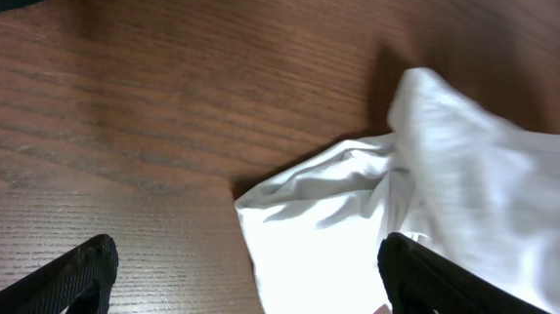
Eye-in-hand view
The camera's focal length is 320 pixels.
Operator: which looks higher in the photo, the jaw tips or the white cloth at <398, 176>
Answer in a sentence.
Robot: In the photo, the white cloth at <398, 176> appears higher than the jaw tips.
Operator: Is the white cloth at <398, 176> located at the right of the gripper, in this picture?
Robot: Yes
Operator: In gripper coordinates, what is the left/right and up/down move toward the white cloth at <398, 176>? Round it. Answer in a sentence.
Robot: The sideways and vertical offset from the gripper's axis to the white cloth at <398, 176> is 0.12 m right and 0.07 m down.
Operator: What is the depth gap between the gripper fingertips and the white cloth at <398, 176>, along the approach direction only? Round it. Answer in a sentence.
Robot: Projected onto the approach axis, the distance from the fingertips to the white cloth at <398, 176> comes to 0.15 m.
